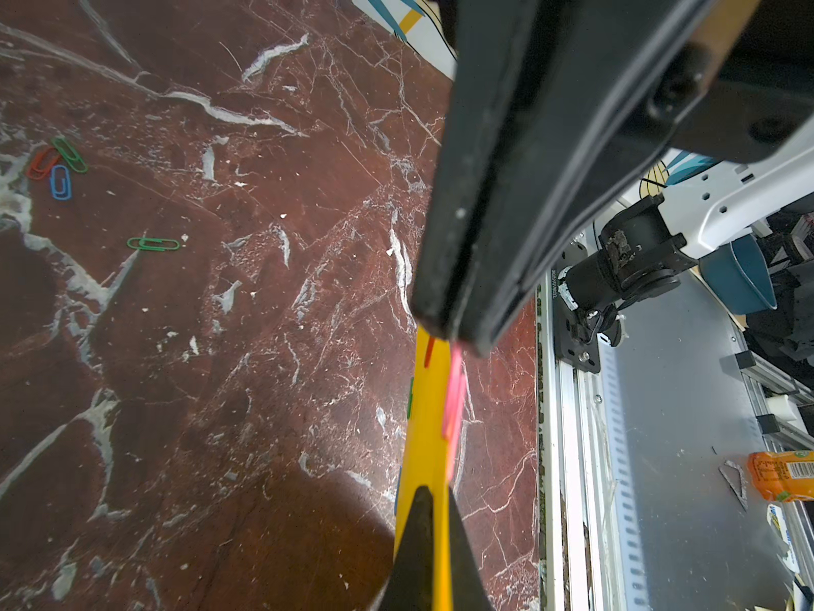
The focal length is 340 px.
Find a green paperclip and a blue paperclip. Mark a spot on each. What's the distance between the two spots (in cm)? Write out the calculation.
Green paperclip: at (64, 147), depth ~ 23.4 cm
Blue paperclip: at (61, 187), depth ~ 22.4 cm
Offset across the image ~ 3.0 cm
Depth offset = 23.4 - 22.4 = 1.0 cm
Total distance = sqrt(offset across the image**2 + depth offset**2) = sqrt(3.0**2 + 1.0**2) = 3.2 cm
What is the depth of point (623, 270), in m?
0.380
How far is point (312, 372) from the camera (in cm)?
26.1
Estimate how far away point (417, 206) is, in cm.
39.2
